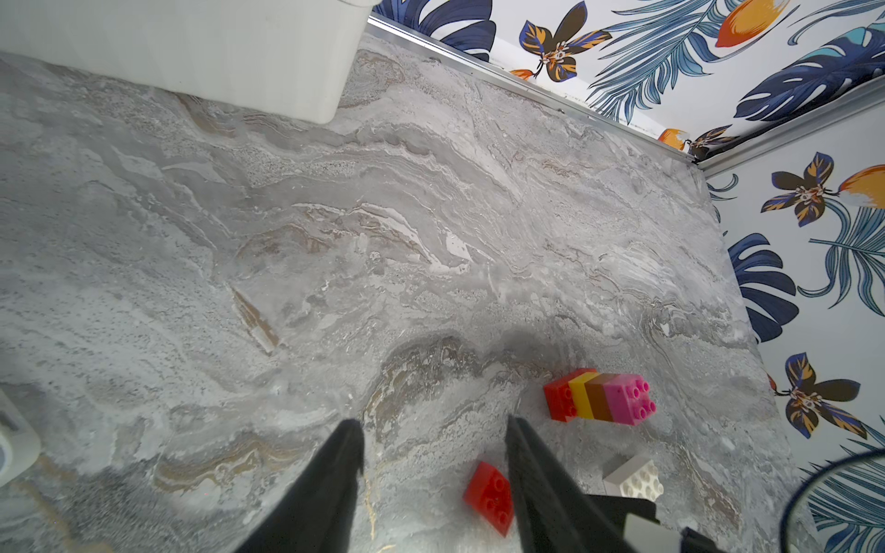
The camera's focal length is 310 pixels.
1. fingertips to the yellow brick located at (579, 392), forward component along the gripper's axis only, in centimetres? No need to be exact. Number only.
15
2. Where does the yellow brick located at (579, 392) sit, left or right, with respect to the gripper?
right
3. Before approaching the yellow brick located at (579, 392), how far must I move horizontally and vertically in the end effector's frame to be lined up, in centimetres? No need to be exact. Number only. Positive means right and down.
14, 15
